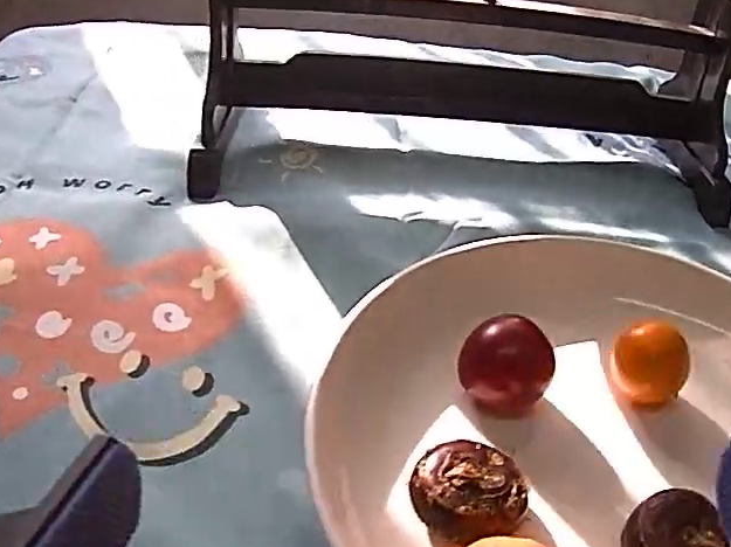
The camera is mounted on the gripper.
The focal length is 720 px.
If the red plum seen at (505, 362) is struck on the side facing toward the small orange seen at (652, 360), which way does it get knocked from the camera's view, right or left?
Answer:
Left
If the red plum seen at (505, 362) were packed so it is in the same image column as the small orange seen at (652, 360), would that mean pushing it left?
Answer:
No
